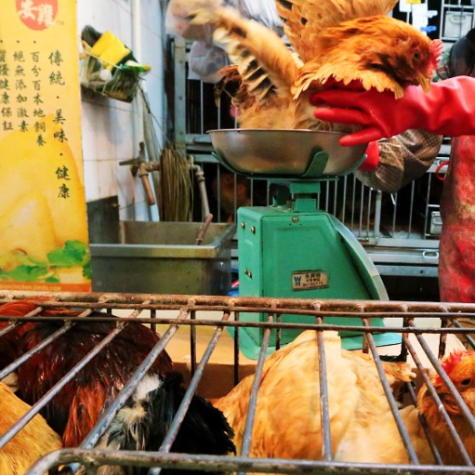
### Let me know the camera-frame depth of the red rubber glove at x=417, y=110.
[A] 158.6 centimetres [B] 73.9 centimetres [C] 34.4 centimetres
[B] 73.9 centimetres

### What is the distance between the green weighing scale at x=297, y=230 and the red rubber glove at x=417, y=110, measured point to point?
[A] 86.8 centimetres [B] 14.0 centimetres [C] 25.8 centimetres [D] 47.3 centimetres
[C] 25.8 centimetres

